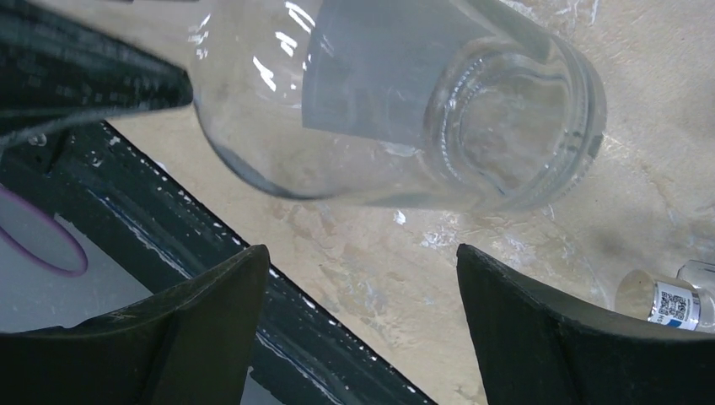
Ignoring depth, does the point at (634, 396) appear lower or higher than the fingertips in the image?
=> Lower
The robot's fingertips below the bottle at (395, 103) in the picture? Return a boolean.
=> True
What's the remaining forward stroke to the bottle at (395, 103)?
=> 11.6 cm
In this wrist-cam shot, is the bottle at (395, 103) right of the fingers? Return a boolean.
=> True
